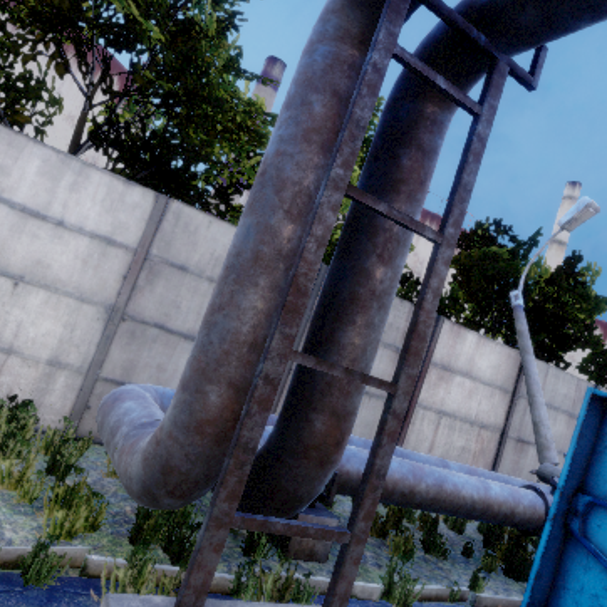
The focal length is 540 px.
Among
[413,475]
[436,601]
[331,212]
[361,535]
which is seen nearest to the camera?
[331,212]

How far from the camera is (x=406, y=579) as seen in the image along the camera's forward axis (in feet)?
19.0

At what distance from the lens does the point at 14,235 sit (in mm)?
7341

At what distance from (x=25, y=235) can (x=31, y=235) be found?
0.06 metres

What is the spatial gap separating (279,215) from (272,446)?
5.75 ft

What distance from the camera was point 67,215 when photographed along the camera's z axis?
761 centimetres

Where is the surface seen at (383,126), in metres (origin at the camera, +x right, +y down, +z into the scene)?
(0.67, -1.48, 4.33)

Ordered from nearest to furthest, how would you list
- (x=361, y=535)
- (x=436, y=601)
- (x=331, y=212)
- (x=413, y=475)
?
(x=331, y=212) → (x=361, y=535) → (x=436, y=601) → (x=413, y=475)

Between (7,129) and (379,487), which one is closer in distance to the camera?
(379,487)

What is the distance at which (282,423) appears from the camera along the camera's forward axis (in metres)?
4.15

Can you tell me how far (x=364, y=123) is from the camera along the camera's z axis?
337cm

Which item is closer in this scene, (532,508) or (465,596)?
(465,596)

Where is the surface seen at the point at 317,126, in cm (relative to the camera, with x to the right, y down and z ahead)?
(11, -128, 377)

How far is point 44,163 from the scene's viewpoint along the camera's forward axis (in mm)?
7412

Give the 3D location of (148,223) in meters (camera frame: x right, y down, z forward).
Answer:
(-2.29, -1.22, 8.06)

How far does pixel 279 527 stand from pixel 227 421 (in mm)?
741

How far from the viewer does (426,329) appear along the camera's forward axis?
374cm

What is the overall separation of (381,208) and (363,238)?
68cm

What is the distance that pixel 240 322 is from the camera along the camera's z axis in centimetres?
366

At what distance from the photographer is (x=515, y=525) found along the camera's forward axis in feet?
26.3

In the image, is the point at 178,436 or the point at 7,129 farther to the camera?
the point at 7,129

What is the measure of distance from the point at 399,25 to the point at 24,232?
5.98 m

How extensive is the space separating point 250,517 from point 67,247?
5688mm
